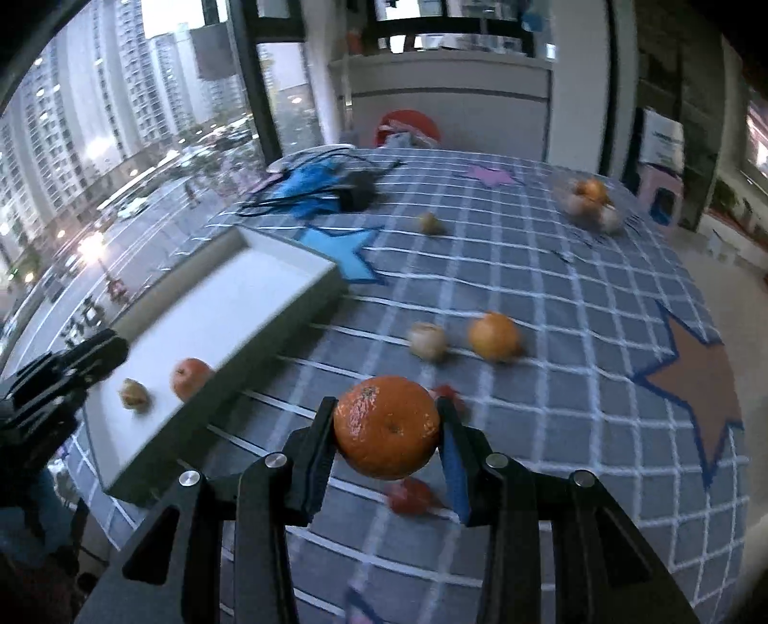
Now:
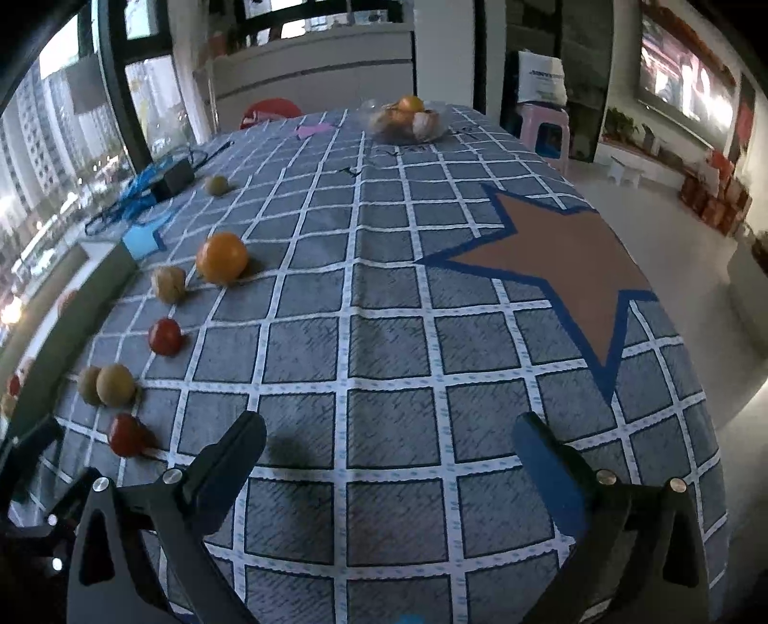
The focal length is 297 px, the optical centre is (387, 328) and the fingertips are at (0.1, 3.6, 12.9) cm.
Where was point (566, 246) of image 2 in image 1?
[704, 378]
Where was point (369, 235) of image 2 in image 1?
[596, 342]
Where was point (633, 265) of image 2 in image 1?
[735, 397]
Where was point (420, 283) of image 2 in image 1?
[632, 397]
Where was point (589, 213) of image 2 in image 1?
[719, 347]
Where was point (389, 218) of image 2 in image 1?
[602, 324]
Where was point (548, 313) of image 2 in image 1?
[690, 431]
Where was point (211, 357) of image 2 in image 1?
[495, 432]
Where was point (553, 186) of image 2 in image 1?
[700, 312]
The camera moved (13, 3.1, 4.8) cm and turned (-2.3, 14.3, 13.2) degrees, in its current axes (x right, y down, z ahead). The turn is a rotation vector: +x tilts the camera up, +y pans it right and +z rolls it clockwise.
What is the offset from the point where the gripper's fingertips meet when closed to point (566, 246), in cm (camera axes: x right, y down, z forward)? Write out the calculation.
In image 1: (704, 378)
Lens distortion: large, but it has little effect on this depth
Without the rotation = (704, 378) rotated by (2.3, -14.3, -13.2) degrees = (578, 306)
Shift in y = 306 - 246 = 60 px
Pixels from centre = 306 - 328 = -22 px
Depth = (focal length * move down - pixels from centre * move ahead) / shift = (297 * 3.1 - (-22) * 4.8) / 60 = (920.7 - (-105.6)) / 60 = 1026.3 / 60 = 17.1 cm
Right of the camera ~ 12.2 cm
Down from the camera ~ -5.6 cm
From the fingertips = (right, down, depth) - fingertips = (12.2, -5.6, 17.1) - (0.1, 3.6, 12.9) = (12.1, -9.2, 4.2) cm
Would the fingertips close on that exact spot? no
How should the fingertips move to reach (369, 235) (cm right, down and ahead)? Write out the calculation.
In image 1: (596, 342)
Lens distortion: too large to triangulate
Estimated depth ~ 19.3 cm
Right of the camera ~ -1.2 cm
Down from the camera ~ -6.3 cm
From the fingertips = (right, down, depth) - fingertips = (-1.2, -6.3, 19.3) - (0.1, 3.6, 12.9) = (-1.3, -9.9, 6.4) cm
Would the fingertips close on that exact spot? no
